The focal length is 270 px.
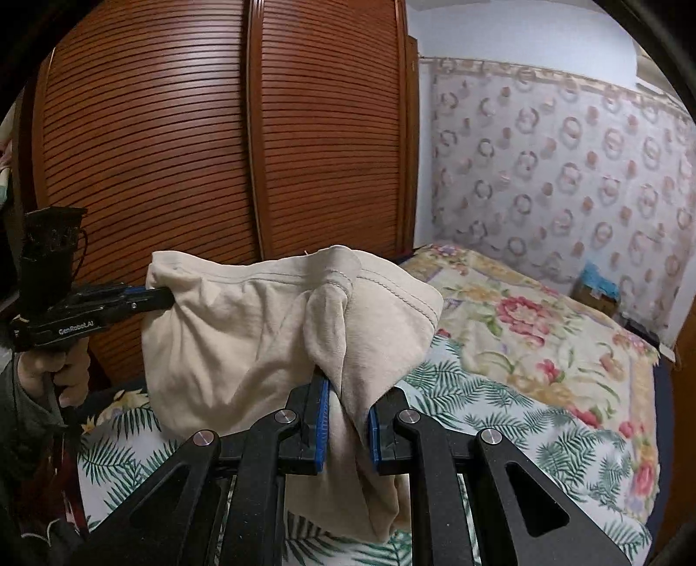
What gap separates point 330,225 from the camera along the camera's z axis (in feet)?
3.42

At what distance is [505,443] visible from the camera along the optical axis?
0.06m

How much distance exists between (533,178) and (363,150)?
48.98 inches

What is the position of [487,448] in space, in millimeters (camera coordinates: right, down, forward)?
(40, 41, 63)

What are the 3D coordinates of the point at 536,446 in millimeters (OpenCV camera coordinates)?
(435, 328, 455)

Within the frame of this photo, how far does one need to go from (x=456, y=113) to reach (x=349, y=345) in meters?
2.16

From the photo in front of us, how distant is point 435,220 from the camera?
2131 millimetres

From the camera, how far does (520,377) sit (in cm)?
68.4

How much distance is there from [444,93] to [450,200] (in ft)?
2.85

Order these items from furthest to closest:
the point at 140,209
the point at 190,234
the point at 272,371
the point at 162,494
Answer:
the point at 190,234
the point at 140,209
the point at 272,371
the point at 162,494

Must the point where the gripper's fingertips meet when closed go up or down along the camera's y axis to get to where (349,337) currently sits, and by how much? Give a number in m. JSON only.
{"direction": "up", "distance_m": 0.023}

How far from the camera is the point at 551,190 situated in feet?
4.33

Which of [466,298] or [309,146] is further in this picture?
[466,298]

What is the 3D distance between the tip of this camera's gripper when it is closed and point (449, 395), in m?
0.58

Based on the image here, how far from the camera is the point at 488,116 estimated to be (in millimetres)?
1405

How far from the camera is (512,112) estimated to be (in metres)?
1.26

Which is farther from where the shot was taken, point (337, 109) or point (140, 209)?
point (337, 109)

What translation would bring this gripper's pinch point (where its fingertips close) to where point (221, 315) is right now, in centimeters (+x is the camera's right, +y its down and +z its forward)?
(-7.9, -2.7, 3.6)

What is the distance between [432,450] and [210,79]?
898 millimetres

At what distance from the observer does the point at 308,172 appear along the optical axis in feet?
2.88

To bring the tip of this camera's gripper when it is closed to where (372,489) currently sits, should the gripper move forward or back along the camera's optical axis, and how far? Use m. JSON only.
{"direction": "back", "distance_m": 0.041}

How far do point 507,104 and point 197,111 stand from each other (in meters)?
1.81

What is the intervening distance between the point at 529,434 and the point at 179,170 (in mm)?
1116

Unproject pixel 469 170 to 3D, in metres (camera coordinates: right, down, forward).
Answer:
(0.905, -0.946, 1.715)

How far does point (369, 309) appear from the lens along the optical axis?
11.4 cm

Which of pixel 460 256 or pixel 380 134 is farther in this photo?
pixel 460 256

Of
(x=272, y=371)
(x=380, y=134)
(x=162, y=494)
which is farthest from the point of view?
(x=380, y=134)
